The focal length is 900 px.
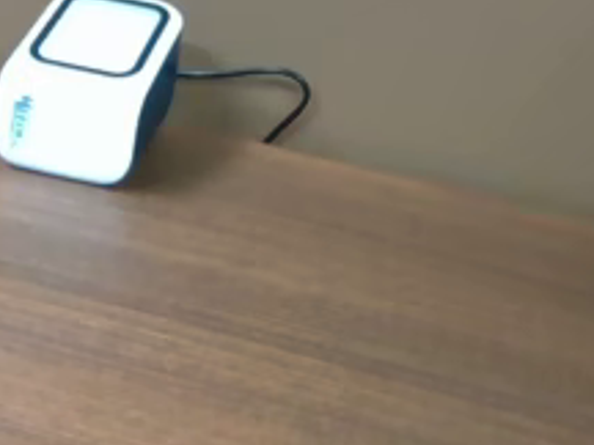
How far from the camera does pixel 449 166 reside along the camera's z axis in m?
0.65

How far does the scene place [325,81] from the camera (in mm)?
641

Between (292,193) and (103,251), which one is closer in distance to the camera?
(103,251)

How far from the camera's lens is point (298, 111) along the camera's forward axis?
2.152 feet

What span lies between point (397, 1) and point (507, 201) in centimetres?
16.0

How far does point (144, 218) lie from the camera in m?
0.53

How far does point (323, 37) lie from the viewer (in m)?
0.63

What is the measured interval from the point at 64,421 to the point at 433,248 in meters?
0.26

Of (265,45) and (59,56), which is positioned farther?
(265,45)

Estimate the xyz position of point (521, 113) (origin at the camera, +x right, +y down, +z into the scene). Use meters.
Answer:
(0.159, -0.077, 0.623)

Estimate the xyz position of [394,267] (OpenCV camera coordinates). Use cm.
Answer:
(5.8, 2.6, 52.4)

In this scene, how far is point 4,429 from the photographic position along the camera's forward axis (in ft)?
1.19

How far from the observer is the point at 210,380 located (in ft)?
1.34

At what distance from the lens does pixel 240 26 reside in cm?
63.6

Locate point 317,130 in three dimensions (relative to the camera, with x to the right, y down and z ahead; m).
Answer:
(0.016, -0.069, 0.660)

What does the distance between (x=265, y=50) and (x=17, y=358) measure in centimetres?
31.7

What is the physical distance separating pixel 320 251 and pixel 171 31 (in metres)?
0.18

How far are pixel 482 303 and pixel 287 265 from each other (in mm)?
112

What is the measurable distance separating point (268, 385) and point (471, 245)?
20.1cm

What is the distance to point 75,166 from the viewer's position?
54.9 cm

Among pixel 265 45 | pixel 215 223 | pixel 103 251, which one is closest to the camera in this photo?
pixel 103 251

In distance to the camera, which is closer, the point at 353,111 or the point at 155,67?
the point at 155,67

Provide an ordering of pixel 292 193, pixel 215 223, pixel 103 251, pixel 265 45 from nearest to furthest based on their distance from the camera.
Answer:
pixel 103 251
pixel 215 223
pixel 292 193
pixel 265 45
